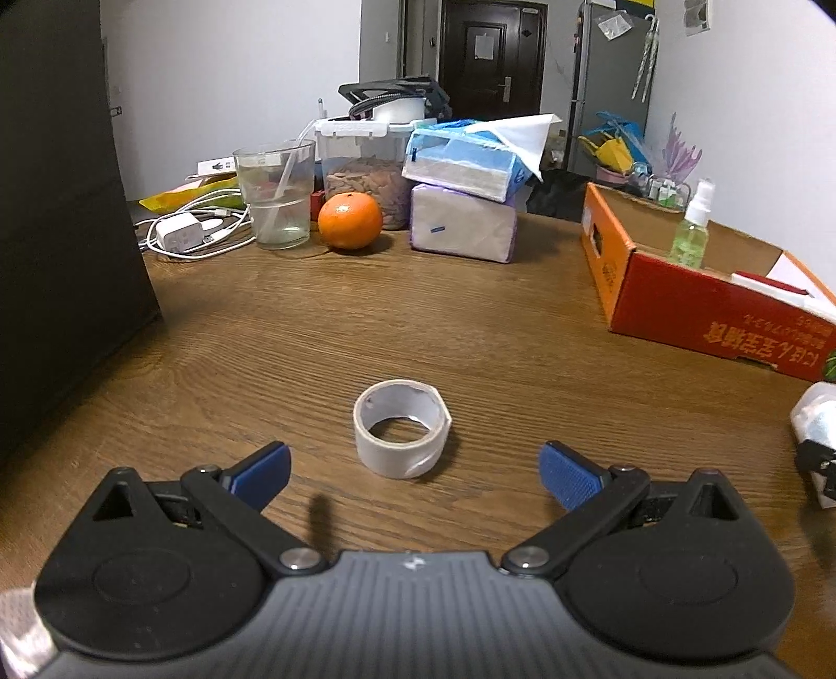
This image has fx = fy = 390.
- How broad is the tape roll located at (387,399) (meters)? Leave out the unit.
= 0.044
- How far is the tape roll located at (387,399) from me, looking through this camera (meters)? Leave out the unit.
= 0.203
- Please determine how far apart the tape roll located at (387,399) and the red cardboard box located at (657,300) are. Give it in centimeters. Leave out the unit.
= 21.5
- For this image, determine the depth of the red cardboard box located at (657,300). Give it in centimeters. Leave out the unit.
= 25.6
